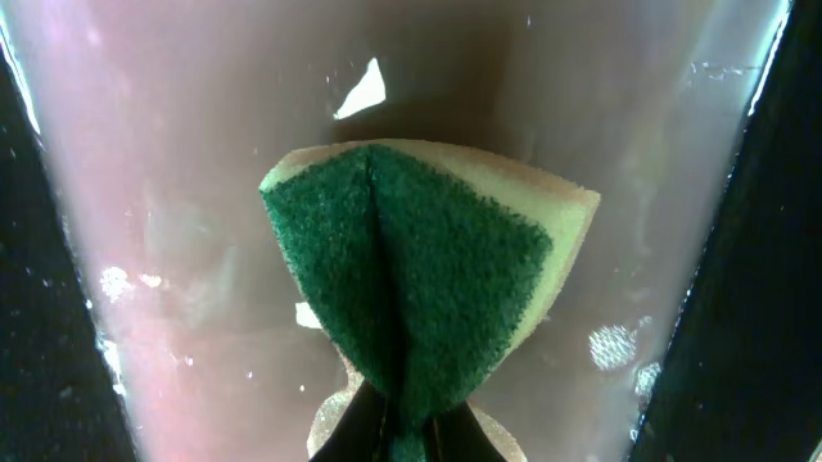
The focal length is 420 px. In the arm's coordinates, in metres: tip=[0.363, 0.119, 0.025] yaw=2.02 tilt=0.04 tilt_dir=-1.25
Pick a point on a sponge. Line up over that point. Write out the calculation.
Sponge: pixel (429, 231)
Where the gripper would land: (411, 307)
Gap right in the picture ≈ 0.004 m
Gap up in the picture ≈ 0.041 m
Picture right, in the arm's axes = (cos(yaw), sin(yaw)) = (cos(2.02), sin(2.02)) = (-0.434, 0.901)
Picture up, in the arm's axes = (-sin(yaw), cos(yaw)) = (-0.901, -0.434)
Move = gap right × picture right + gap up × picture up = 0.004 × (-0.434, 0.901) + 0.041 × (-0.901, -0.434) = (-0.039, -0.014) m
New position = tip + move = (0.363, 0.119) + (-0.039, -0.014) = (0.324, 0.105) m
Distance to move = √((-0.039)² + (-0.014)²) = 0.041 m
Lined up to begin with (within 0.02 m)? 0.041 ≥ 0.02, so no
